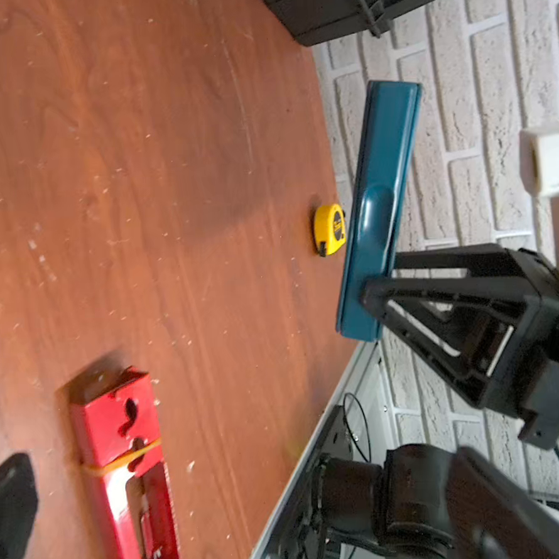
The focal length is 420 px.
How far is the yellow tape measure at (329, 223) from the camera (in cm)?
49.0
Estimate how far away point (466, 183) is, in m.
0.593
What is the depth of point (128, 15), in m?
0.288
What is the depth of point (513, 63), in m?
0.536
